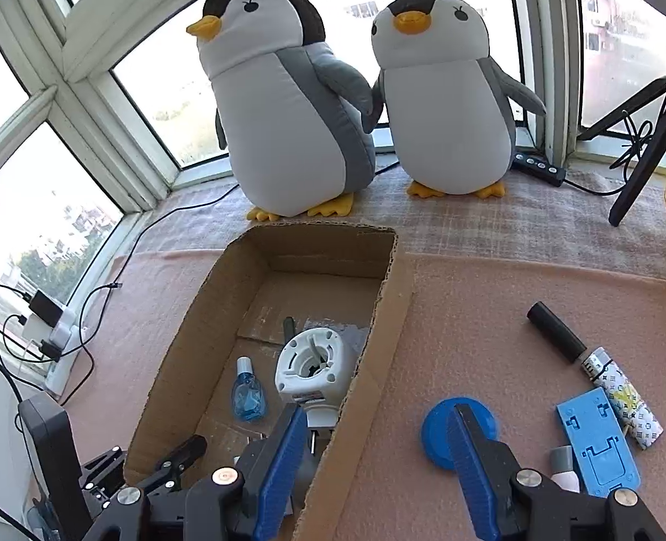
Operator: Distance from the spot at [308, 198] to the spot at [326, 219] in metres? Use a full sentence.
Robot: The vector from the spot at [326, 219] to the spot at [308, 198] has a length of 0.032 meters.
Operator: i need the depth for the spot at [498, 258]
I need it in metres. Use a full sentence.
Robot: The range from the camera to the spot at [498, 258] is 0.276 meters.
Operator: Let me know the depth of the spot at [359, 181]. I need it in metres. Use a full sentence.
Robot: Along the camera's viewing axis, the spot at [359, 181] is 0.375 meters out.
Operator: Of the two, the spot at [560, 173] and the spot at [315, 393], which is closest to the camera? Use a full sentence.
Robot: Between the spot at [560, 173] and the spot at [315, 393], the one more in the foreground is the spot at [315, 393].
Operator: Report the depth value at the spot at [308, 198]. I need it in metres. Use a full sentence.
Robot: Along the camera's viewing axis, the spot at [308, 198] is 0.386 meters out.
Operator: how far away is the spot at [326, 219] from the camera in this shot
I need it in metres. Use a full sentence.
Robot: The camera depth at the spot at [326, 219] is 0.393 meters.
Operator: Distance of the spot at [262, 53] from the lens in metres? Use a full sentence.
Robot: The spot at [262, 53] has a depth from the camera of 0.280 meters.
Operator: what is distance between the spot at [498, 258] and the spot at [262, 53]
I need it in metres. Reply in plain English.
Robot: Straight-line distance, the spot at [498, 258] to the spot at [262, 53]: 0.296 meters.
